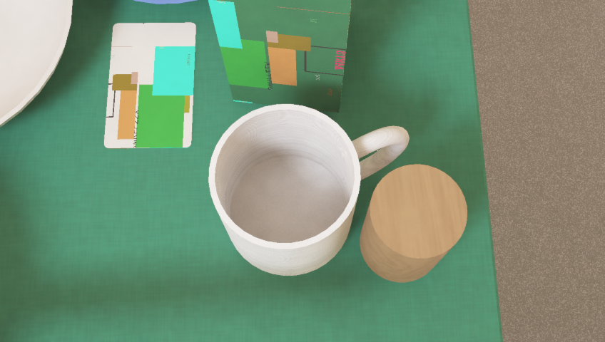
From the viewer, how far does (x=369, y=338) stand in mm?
426

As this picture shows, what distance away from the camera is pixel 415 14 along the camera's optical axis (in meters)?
0.486

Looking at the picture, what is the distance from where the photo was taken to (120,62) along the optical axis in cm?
47.7

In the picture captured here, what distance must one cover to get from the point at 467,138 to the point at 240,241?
165 millimetres

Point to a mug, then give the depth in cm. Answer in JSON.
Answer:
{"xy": [293, 184], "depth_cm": 44.9}

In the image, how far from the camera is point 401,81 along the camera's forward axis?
0.472 metres

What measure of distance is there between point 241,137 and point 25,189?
151 mm

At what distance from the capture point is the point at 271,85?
1.437 ft

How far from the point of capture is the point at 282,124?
40.2cm

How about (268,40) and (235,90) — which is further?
(235,90)

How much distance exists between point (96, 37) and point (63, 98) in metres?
0.046

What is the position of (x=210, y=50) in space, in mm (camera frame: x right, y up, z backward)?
(-59, 78, -480)

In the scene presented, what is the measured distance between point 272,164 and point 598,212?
102.8 centimetres

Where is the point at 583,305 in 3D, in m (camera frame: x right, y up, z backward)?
(0.481, -0.230, -1.275)

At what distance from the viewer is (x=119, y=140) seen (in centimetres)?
46.1

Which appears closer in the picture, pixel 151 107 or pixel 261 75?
pixel 261 75

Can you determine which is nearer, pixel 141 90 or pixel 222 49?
pixel 222 49

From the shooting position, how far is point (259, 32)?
375mm
